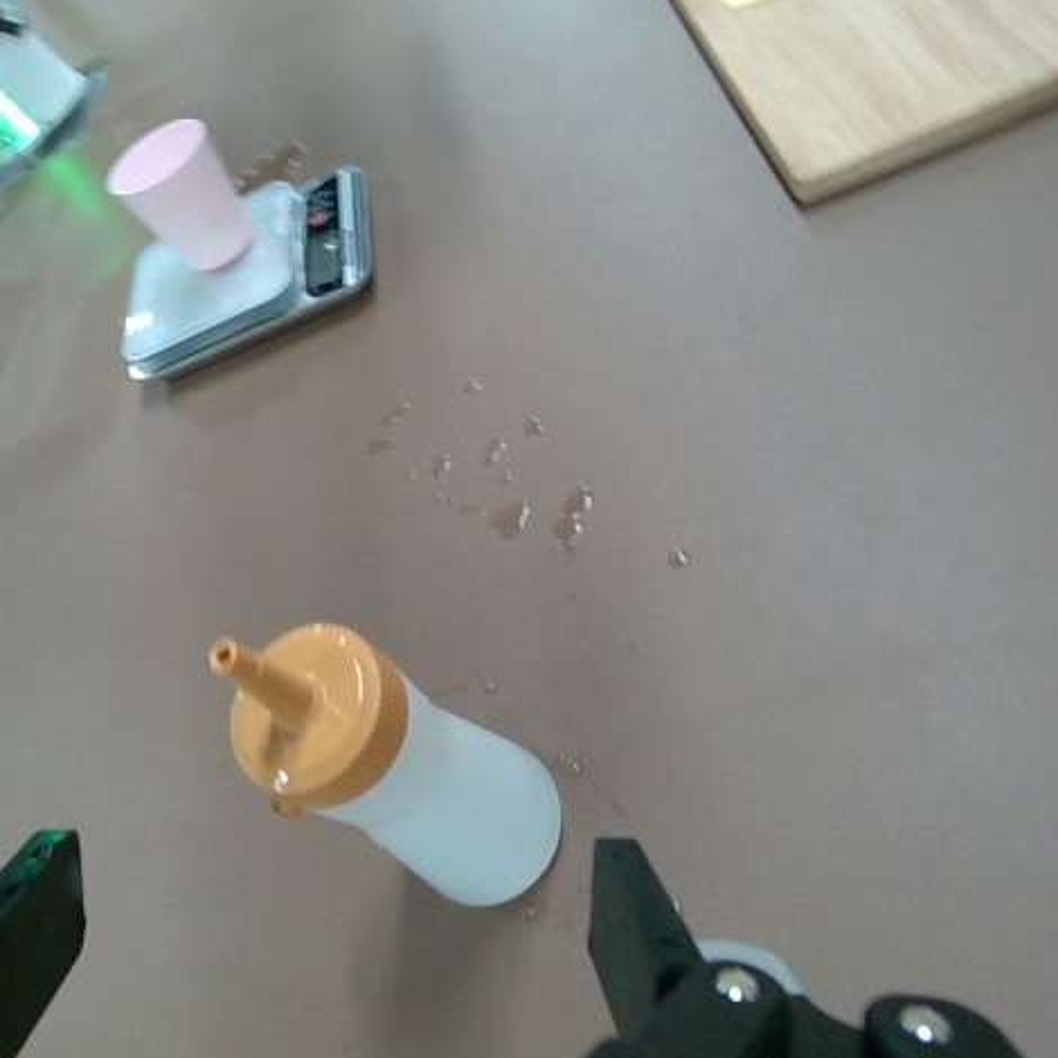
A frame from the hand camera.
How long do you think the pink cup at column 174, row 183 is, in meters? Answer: Approx. 0.10 m
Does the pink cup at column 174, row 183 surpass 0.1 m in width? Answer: No
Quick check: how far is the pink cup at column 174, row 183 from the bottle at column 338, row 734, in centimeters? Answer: Approx. 46 cm
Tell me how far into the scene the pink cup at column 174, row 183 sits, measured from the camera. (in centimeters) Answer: Approx. 58 cm
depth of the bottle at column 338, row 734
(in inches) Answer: Approx. 10 in
